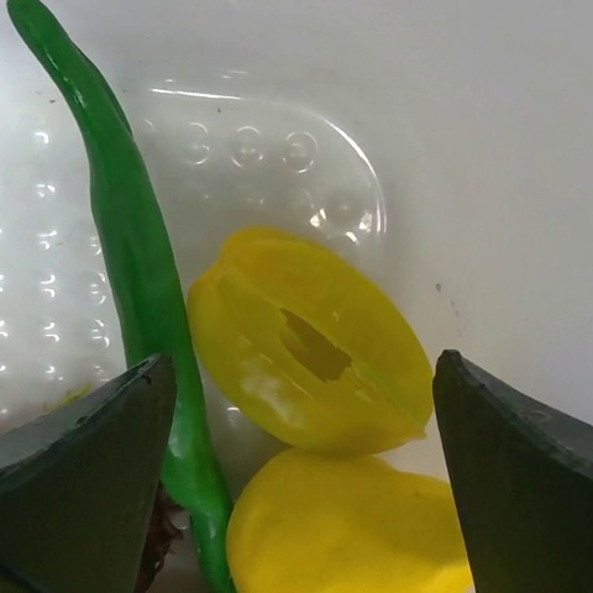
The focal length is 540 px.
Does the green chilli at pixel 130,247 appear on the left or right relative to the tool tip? Left
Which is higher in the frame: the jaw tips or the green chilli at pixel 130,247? The green chilli at pixel 130,247
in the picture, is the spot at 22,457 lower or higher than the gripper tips Lower
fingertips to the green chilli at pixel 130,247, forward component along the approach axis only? 2.6 cm
